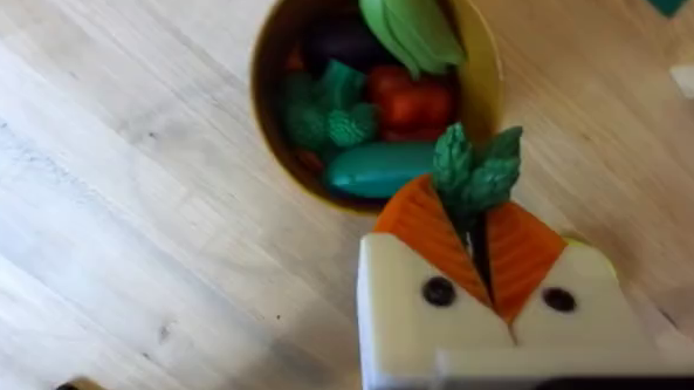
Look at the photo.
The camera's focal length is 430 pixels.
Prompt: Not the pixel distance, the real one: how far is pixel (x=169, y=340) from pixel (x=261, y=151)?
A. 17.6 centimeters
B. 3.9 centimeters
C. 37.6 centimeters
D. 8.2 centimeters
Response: A. 17.6 centimeters

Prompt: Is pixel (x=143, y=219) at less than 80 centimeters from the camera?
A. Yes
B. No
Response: A. Yes

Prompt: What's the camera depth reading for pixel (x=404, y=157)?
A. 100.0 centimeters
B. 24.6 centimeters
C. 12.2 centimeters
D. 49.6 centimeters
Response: B. 24.6 centimeters

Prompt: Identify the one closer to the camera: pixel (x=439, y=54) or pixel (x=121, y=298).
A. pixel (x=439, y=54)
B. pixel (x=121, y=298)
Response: A. pixel (x=439, y=54)

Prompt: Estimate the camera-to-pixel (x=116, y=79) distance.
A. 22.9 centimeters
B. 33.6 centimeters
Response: B. 33.6 centimeters

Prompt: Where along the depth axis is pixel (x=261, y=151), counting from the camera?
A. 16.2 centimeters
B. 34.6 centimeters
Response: B. 34.6 centimeters

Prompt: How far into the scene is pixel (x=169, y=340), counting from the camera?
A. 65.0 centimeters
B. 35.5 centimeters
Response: B. 35.5 centimeters

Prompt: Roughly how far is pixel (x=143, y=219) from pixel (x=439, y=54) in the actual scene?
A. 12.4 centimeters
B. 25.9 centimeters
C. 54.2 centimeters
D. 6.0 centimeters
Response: B. 25.9 centimeters

